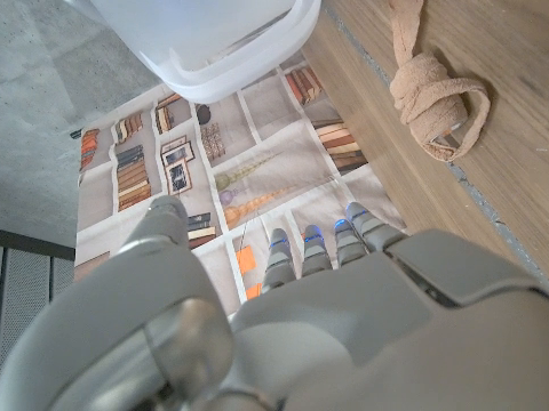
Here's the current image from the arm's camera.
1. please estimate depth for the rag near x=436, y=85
Approx. 22.4 cm.
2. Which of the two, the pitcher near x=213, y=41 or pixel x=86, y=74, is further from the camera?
Pixel x=86, y=74.
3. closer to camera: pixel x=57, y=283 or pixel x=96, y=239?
Pixel x=96, y=239.
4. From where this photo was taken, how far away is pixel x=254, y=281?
Approx. 58.5 cm.
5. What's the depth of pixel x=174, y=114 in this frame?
Approx. 92.6 cm.
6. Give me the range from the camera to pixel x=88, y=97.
Approx. 101.1 cm.
